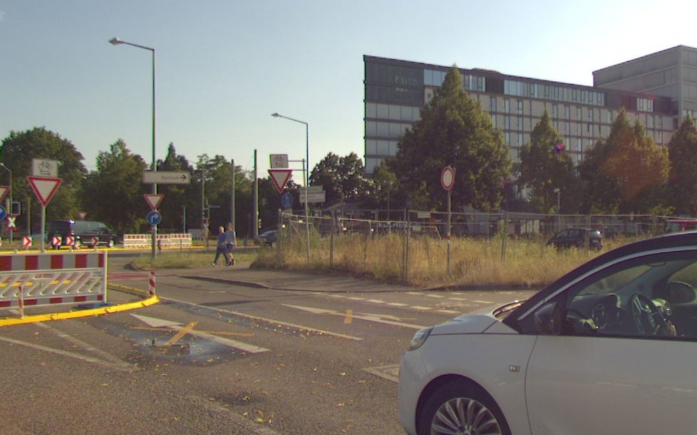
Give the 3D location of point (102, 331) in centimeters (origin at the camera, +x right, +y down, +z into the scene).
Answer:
(-452, 207, 1290)

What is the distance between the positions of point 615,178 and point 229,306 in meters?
53.7

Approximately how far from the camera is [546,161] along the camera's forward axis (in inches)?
2237

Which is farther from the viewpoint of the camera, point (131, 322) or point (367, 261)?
point (367, 261)

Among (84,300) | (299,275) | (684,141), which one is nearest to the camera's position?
(84,300)

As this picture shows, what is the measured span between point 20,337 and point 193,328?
236cm

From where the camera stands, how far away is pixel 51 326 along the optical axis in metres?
11.8

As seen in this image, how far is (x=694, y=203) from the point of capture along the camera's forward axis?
6458 centimetres

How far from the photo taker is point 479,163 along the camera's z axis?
1941 inches

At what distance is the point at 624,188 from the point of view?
195 ft

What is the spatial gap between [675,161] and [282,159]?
187 ft

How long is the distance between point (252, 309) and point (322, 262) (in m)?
7.64

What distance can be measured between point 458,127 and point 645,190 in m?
20.4

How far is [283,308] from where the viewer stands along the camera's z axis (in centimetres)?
1362

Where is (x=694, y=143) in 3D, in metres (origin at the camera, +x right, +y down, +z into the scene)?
(35.85, -7.48, 64.35)

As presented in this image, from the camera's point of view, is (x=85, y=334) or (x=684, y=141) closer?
(x=85, y=334)

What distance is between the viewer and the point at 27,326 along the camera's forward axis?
11.3m

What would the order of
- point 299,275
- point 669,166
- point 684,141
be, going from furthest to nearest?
point 684,141
point 669,166
point 299,275

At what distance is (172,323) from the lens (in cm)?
1128

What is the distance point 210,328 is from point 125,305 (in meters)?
4.34

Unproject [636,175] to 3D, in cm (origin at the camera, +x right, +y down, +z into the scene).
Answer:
(2709, -381, 5881)

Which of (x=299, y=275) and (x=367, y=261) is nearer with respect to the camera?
(x=367, y=261)

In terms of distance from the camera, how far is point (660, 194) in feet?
195
